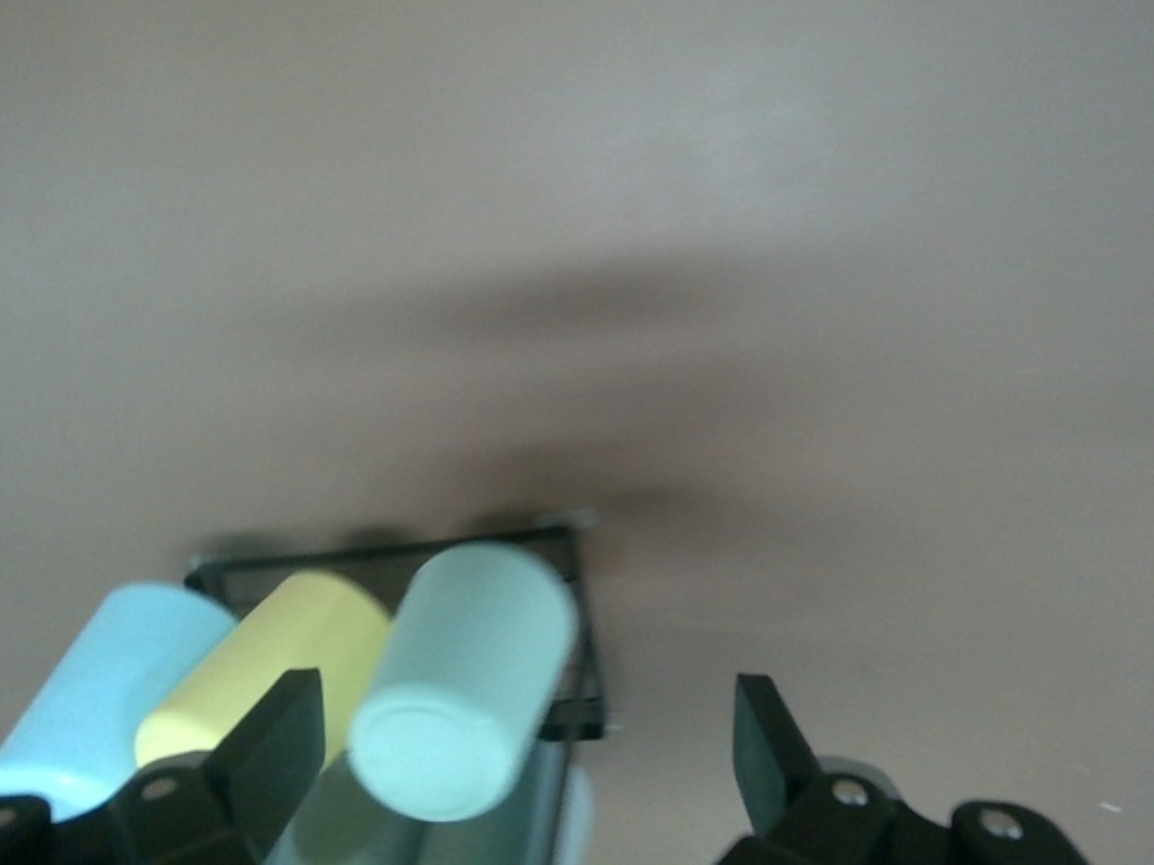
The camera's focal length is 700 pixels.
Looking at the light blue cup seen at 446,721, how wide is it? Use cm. Looks like 6.2 centimetres.
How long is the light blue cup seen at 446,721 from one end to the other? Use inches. Looks like 4.1 inches.
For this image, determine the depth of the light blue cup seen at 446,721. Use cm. Somewhere near 22.6 centimetres.
